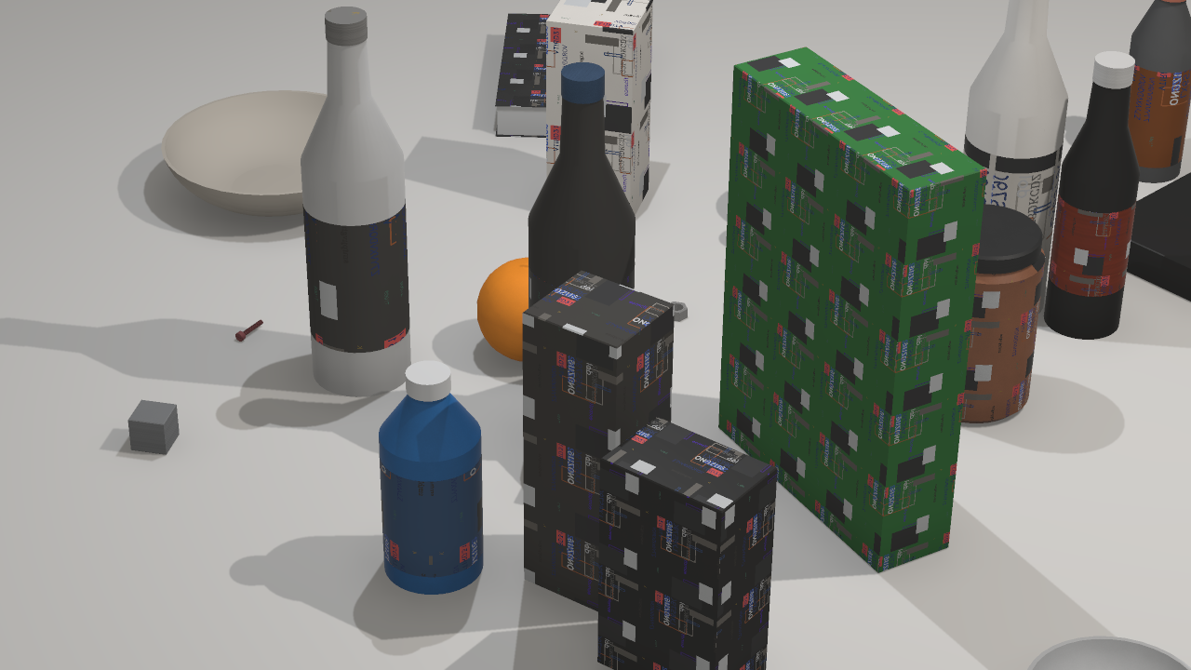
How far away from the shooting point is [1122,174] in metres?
1.960

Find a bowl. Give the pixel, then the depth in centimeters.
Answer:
(245, 151), 226.7 centimeters

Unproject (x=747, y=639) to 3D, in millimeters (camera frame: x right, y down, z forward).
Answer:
(98, 195, 1643)

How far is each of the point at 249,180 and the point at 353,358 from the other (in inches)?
14.05

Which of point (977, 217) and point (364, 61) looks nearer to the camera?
point (977, 217)

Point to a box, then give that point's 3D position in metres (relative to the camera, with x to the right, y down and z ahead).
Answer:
(848, 302), at (0.169, -0.021, 1.712)

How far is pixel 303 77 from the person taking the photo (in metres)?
2.414

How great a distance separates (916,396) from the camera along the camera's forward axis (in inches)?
67.16

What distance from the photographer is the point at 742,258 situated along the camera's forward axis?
182.1 cm

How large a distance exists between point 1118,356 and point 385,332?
1.887 feet

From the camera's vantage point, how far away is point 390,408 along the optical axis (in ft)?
6.365

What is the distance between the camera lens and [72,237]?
2.155 meters

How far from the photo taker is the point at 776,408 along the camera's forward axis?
183.6 cm

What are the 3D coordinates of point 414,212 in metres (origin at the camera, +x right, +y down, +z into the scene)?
(-0.155, -0.105, 2.197)

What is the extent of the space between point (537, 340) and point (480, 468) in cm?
12.2

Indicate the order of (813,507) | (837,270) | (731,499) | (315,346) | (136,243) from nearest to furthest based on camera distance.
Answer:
(731,499)
(837,270)
(813,507)
(315,346)
(136,243)

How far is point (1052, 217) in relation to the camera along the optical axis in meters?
2.024

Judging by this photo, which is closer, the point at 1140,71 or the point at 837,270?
the point at 837,270

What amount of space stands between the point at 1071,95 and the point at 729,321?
2.206 feet
